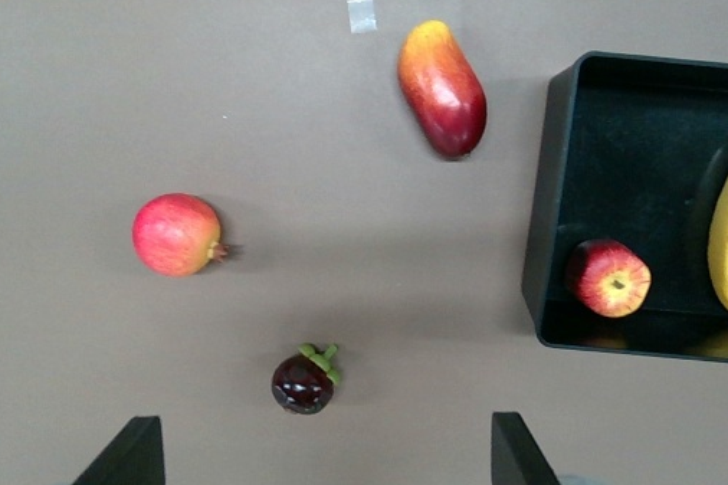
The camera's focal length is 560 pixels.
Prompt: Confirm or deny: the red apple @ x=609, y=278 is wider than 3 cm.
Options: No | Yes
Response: Yes

